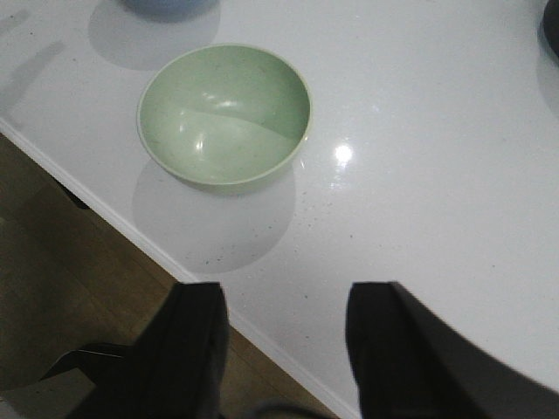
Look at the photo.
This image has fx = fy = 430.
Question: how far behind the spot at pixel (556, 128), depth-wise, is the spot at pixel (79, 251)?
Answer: 74 cm.

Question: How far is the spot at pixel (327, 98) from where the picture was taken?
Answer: 41 cm.

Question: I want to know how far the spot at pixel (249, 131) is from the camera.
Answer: 37 cm.

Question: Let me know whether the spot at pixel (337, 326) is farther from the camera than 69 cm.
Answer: No.

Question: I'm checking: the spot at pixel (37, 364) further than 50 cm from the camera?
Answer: Yes.

